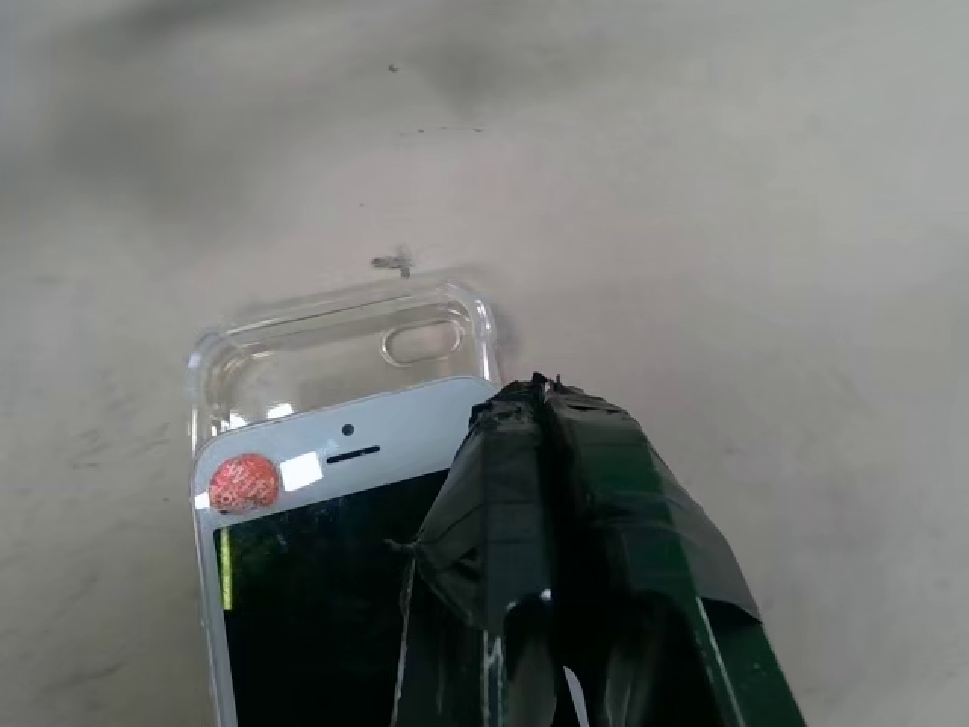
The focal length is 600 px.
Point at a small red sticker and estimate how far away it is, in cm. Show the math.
Location: (241, 485)
Edge pixels: (209, 483), (279, 483)
Apparent span = 279 - 209 = 70 px
Actual span ~ 1.2 cm
Depth = focal length * actual span / apparent span = 600 * 1.2 / 70 = 10.3 cm
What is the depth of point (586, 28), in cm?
15.2
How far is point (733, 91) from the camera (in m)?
0.149
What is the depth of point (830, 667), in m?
0.106
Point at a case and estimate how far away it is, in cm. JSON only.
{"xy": [344, 347], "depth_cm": 12.5}
